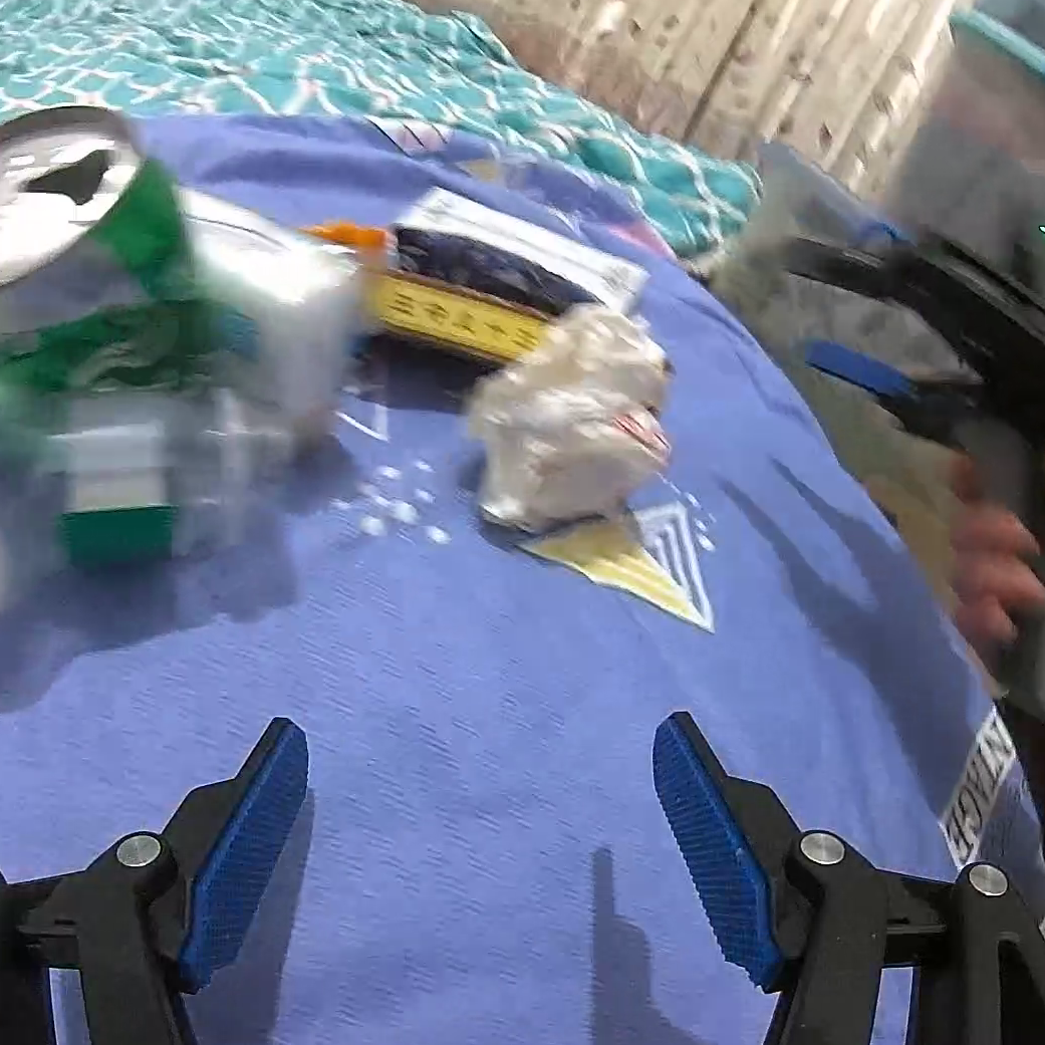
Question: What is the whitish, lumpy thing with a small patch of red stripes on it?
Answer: It looks like a crumpled wad of paper or thin wrapping.

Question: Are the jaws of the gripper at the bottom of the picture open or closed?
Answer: The gripper's jaws are wide open.

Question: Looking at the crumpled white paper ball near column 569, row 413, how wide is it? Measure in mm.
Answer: That'd be about 63 millimeters.

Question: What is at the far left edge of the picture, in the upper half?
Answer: A green and silver drink can

